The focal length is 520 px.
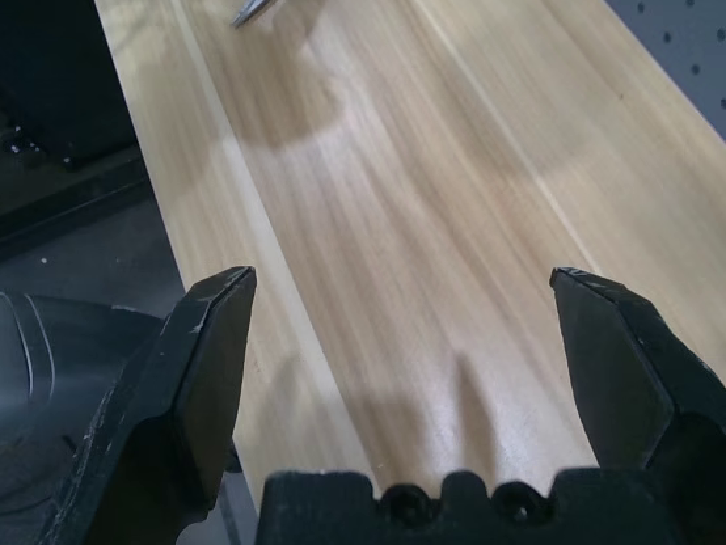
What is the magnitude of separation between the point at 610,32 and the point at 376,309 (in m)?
0.21

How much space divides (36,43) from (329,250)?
0.73 metres

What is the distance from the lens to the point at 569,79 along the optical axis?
0.929 feet

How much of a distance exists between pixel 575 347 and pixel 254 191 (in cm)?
20.2

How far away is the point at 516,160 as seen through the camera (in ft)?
0.88

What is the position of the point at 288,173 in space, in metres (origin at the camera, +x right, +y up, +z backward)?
(-0.040, 0.054, -0.278)

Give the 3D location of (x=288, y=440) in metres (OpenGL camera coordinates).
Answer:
(-0.033, -0.074, -0.230)

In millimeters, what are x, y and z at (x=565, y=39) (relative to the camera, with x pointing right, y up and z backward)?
(117, 135, -292)

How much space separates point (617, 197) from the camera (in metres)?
0.26

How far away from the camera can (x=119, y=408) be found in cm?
7.8

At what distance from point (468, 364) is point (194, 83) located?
0.738 feet

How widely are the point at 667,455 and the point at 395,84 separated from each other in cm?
25.3

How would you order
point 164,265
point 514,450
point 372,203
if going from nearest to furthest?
point 514,450 → point 372,203 → point 164,265

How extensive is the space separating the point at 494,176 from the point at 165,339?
0.21 metres

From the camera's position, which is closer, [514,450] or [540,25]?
[514,450]

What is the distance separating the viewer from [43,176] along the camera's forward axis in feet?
3.31

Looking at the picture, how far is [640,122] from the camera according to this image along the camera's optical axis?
270 mm

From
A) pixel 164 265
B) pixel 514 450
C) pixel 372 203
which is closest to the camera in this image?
pixel 514 450

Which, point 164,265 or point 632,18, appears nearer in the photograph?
point 632,18

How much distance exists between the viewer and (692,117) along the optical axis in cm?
26.7

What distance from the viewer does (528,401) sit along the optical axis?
0.23 meters

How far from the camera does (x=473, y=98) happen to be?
285 mm

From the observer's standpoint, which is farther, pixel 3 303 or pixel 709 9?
pixel 3 303
